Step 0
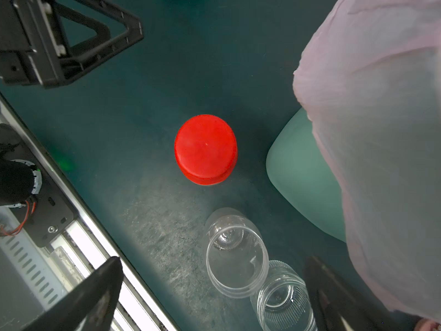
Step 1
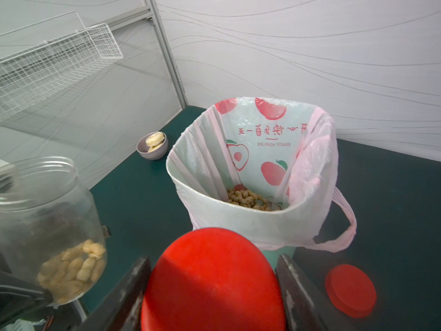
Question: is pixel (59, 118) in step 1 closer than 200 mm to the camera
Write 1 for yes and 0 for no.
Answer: 0

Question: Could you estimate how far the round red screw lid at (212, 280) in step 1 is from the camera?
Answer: The round red screw lid at (212, 280) in step 1 sits 78 mm from the camera.

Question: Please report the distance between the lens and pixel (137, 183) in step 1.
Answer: From where the picture was taken, pixel (137, 183) in step 1 is about 643 mm away.

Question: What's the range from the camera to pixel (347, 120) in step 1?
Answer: The depth of pixel (347, 120) in step 1 is 574 mm.

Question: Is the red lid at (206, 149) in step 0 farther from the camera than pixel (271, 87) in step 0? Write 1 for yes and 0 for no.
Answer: 0

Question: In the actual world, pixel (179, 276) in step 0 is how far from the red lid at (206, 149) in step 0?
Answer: A straight line from pixel (179, 276) in step 0 to the red lid at (206, 149) in step 0 would be 221 mm long.

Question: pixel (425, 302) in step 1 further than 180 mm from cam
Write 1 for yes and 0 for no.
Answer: 1

